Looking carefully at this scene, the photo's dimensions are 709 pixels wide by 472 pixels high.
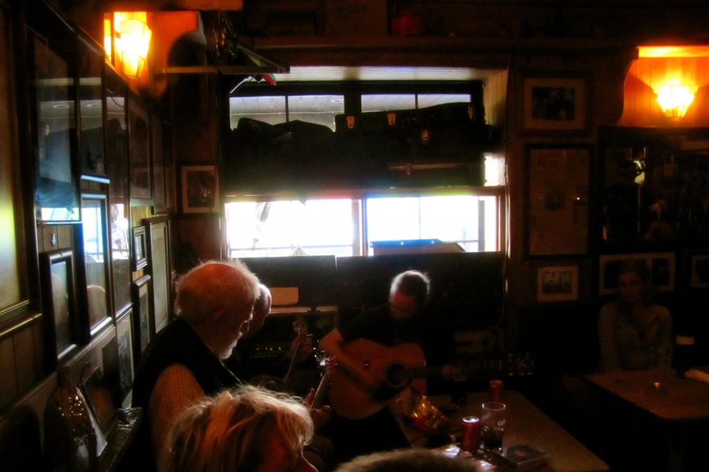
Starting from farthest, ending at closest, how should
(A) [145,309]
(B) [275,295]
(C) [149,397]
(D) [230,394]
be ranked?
(B) [275,295]
(A) [145,309]
(C) [149,397]
(D) [230,394]

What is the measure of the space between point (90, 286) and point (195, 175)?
6.14 feet

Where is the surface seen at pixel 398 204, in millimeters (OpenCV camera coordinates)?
(312, -223, 3545)

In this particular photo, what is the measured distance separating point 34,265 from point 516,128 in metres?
3.11

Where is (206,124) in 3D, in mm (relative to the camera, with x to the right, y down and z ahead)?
(-955, -718, 3230)

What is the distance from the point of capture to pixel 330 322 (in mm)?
3270

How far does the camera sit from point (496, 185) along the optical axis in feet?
11.7

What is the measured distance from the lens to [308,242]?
3.50 meters

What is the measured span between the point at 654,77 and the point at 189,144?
338cm

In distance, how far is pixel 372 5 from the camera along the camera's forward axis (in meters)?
3.30

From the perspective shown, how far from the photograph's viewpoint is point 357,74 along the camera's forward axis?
11.4ft

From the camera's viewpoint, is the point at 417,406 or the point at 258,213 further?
the point at 258,213

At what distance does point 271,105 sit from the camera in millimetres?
3674

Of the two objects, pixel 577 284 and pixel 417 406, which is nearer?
pixel 417 406

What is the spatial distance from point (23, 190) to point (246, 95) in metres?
2.73

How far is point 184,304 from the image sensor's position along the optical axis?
1742 mm

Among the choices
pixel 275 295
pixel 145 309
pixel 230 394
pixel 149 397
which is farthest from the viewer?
pixel 275 295

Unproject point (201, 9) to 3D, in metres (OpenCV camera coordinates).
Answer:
(-0.67, -0.99, 2.17)

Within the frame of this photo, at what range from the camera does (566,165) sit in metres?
3.53

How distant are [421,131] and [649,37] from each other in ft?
5.36

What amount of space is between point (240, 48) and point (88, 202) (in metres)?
1.27

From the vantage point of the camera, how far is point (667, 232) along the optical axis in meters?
3.66

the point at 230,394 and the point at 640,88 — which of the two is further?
the point at 640,88
